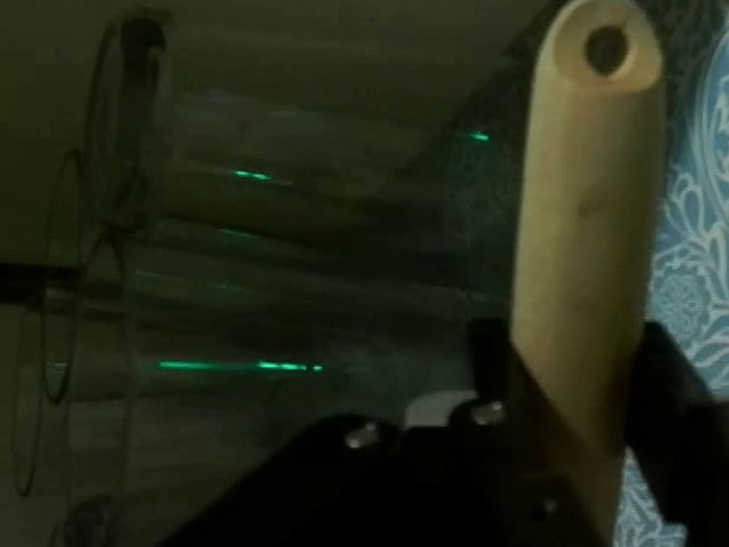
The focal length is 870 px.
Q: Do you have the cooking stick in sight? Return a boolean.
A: True
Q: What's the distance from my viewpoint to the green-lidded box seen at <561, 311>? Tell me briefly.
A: There isn't a green-lidded box in this view.
